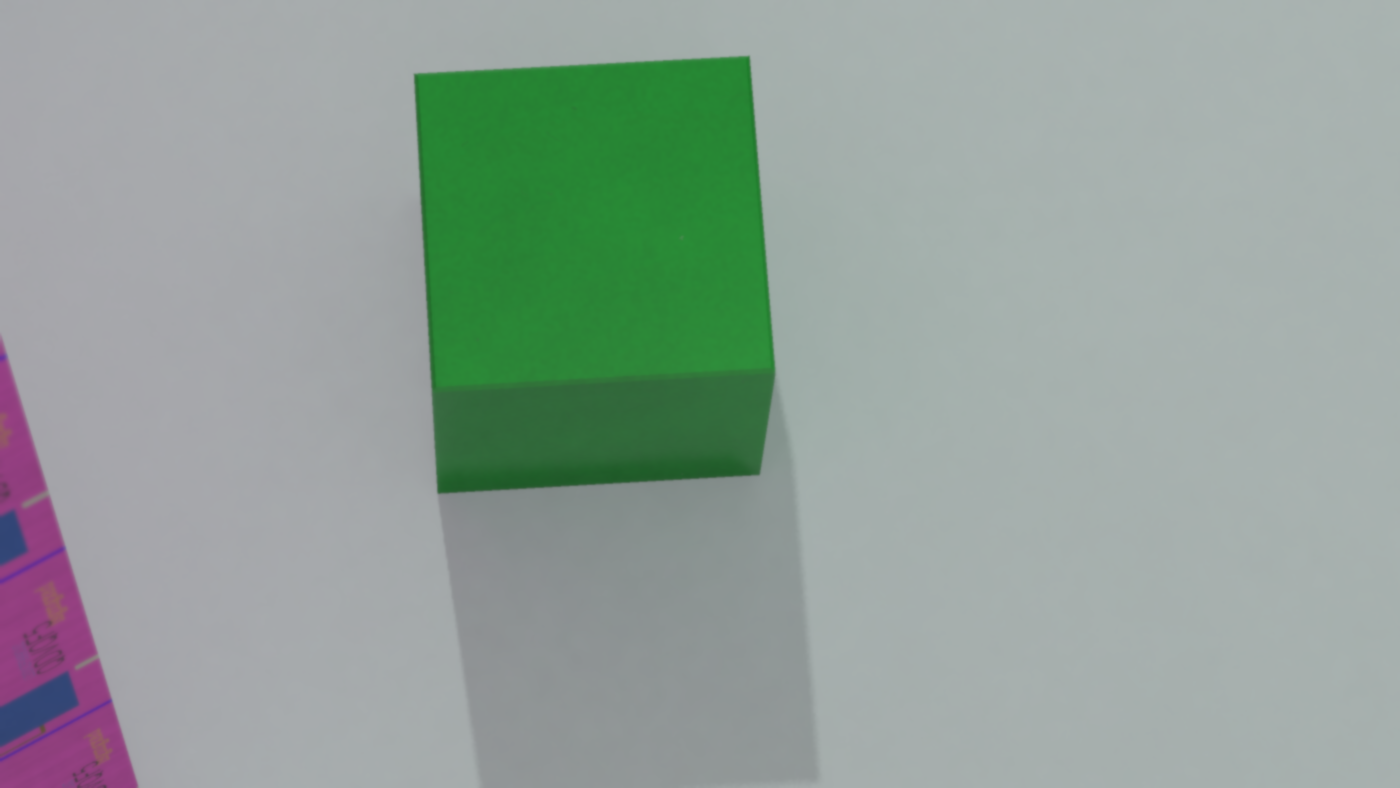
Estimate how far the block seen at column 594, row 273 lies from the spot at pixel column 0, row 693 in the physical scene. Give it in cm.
10.6
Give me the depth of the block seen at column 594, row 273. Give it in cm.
58.2
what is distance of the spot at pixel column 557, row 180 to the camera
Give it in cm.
58.6
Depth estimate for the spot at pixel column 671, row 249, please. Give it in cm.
58.3
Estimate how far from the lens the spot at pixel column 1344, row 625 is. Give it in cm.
61.4
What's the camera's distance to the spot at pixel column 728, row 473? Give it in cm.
61.6
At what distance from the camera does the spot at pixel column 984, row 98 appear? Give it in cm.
63.6
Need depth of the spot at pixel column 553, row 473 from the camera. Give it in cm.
61.0
